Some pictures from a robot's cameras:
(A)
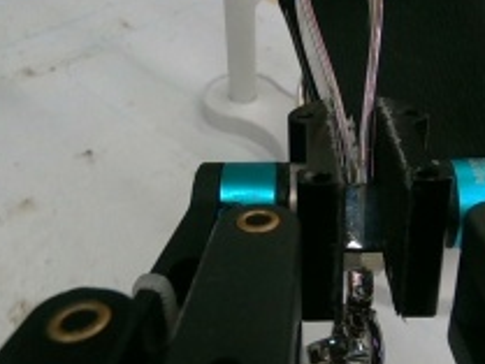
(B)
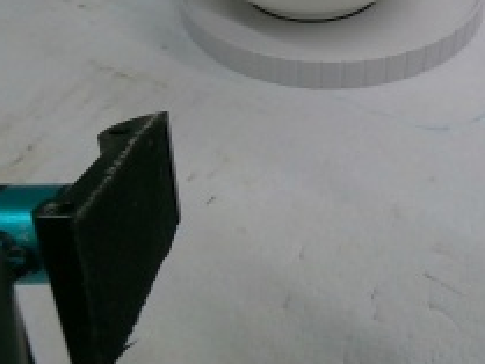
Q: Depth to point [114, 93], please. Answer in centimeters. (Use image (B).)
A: 24.4 cm.
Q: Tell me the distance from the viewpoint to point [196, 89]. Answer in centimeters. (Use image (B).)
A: 24.0 cm.
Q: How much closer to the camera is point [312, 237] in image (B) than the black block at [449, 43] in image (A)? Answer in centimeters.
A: 3.3 cm.
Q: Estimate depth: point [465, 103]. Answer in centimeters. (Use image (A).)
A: 21.5 cm.
